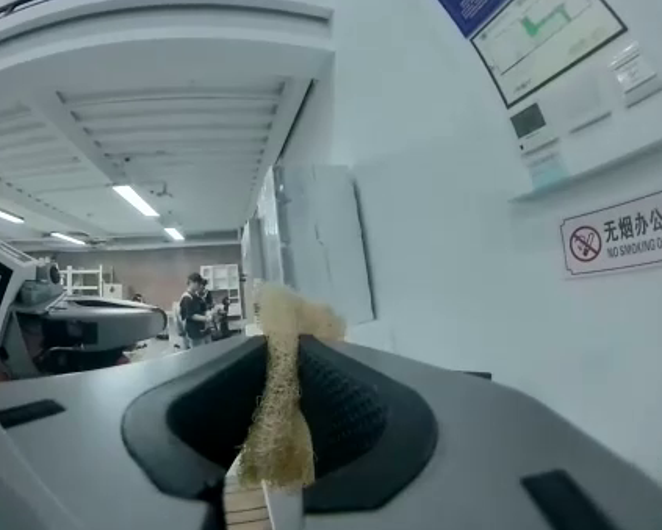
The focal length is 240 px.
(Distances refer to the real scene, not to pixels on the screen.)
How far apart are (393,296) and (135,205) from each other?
304.8 centimetres

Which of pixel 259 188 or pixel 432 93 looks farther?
pixel 259 188

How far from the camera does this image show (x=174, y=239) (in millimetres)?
4749

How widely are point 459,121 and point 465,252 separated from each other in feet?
1.128

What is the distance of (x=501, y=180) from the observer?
48.6 cm

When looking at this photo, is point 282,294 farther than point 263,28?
No

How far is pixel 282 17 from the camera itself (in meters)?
0.858

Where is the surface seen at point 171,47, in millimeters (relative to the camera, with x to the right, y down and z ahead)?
(-728, -1027, 662)

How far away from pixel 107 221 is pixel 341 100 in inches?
185.95

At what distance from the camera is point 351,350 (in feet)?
0.321

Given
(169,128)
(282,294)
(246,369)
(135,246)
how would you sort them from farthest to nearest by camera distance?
(135,246), (169,128), (282,294), (246,369)

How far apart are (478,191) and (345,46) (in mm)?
991

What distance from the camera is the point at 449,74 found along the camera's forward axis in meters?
0.501

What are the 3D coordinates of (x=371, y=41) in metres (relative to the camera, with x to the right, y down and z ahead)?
(0.215, -0.895, 0.721)

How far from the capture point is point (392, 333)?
91.4 centimetres

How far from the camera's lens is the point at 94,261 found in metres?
3.974

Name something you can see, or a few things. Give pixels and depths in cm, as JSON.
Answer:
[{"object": "sponge", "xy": [284, 385], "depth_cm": 10.7}]

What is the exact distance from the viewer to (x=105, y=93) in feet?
2.995
